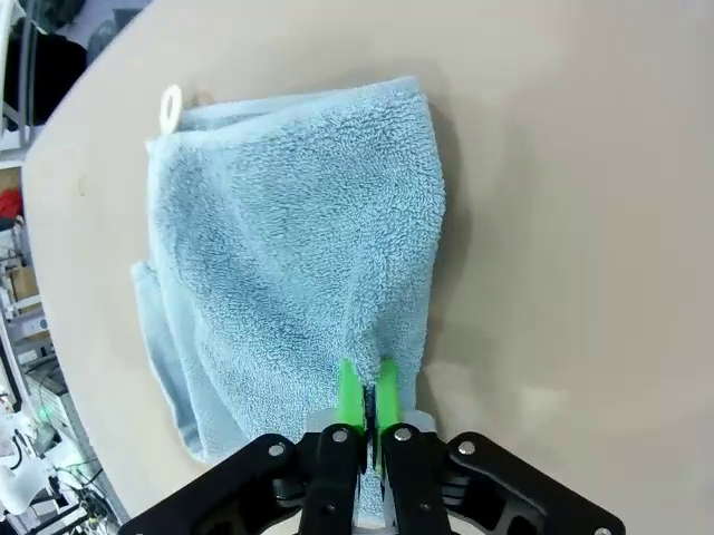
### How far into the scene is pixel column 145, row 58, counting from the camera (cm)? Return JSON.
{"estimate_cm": 21.4}

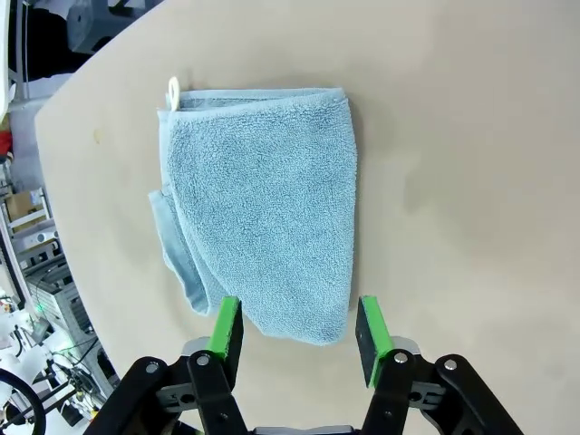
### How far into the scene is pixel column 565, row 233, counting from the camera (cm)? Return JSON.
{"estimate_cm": 15.3}

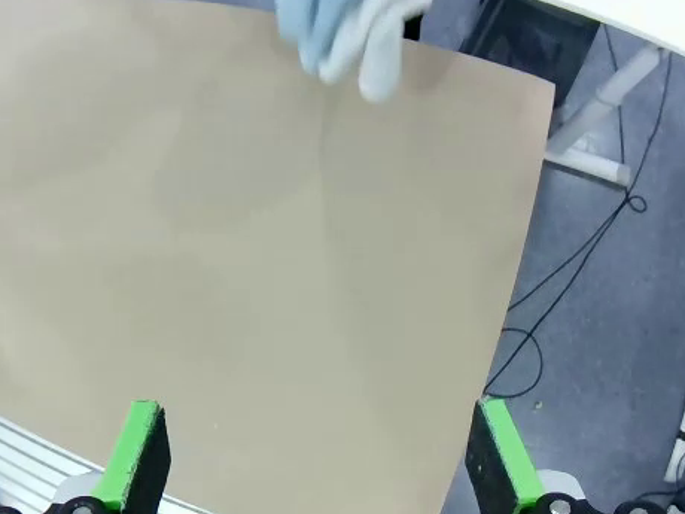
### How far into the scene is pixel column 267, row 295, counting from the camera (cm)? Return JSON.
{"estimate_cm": 59.1}

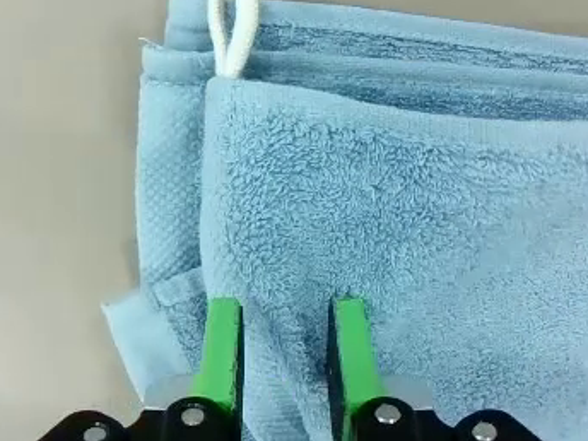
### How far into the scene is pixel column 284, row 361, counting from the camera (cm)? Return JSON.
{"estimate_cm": 16.2}

